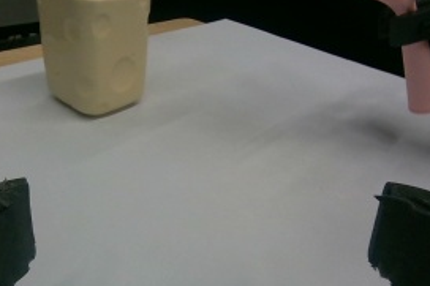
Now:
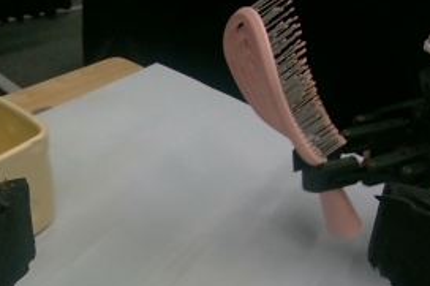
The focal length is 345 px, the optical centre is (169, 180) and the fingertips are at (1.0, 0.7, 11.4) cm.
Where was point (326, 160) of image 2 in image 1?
[416, 7]
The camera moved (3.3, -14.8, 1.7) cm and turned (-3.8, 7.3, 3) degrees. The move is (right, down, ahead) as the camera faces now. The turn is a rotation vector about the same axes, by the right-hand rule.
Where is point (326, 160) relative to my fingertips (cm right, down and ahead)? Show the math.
Match in image 1: (416, 7)
Lens distortion: small
Without the rotation = (416, 7) rotated by (3.8, -7.3, -3) degrees = (353, -19)
Parallax in y = -19 - 160 = -179 px
Pixels from centre = -19 - 180 = -199 px
Depth = (focal length * move down - pixels from centre * move ahead) / parallax = (345 * (-14.8) - (-199) * 1.7) / (-179) = (-5106 - (-338.3)) / (-179) = -4767.7 / (-179) = 26.6 cm
Right of the camera = (x - centre x) * depth / focal length = (326 - 169) * 26.6 / 345 = 12.1 cm
Down from the camera = (y - centre y) * depth / focal length = (160 - 180) * 26.6 / 345 = -1.5 cm
From the fingertips = (right, down, depth) - fingertips = (12.1, -1.5, 26.6) - (1.0, 0.7, 11.4) = (11.1, -2.2, 15.2) cm
If I closed now, would that point be between the fingertips? no
